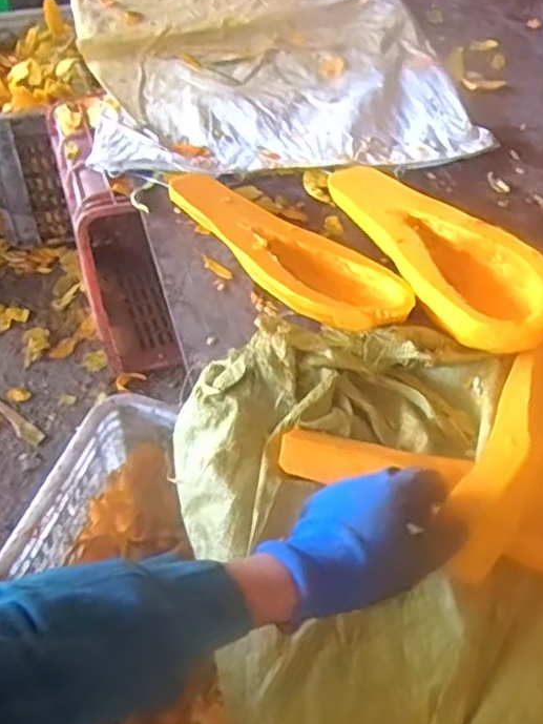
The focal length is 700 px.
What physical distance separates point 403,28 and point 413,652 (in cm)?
104.8

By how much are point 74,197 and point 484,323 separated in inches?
24.48

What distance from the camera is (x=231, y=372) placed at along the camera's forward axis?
671mm

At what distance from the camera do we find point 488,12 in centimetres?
124.7

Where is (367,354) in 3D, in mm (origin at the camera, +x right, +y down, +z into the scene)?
(95, -8, 694)

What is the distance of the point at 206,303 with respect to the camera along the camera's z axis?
0.789 m

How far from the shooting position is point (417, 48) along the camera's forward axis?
3.793 ft

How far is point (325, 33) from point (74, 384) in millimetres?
731

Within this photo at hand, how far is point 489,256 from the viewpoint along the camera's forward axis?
2.455 ft

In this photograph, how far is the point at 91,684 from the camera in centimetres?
37.8

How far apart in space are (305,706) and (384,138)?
74.2 cm

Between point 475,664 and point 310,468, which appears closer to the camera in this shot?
point 475,664

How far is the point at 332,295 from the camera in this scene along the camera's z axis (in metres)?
0.731

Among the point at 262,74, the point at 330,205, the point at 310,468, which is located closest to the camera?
the point at 310,468

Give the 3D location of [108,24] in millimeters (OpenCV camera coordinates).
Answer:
(-286, -592, 1207)

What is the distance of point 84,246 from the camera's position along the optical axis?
3.171 ft

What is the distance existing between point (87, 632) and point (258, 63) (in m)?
0.985

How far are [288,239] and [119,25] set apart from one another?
0.672m

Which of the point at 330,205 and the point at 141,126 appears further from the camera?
the point at 141,126

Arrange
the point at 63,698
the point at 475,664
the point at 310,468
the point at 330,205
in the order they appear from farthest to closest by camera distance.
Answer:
the point at 330,205, the point at 310,468, the point at 475,664, the point at 63,698

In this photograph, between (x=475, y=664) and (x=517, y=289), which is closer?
(x=475, y=664)

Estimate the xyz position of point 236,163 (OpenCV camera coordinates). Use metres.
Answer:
(-0.047, -0.272, 0.946)

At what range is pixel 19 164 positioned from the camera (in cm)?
125.9
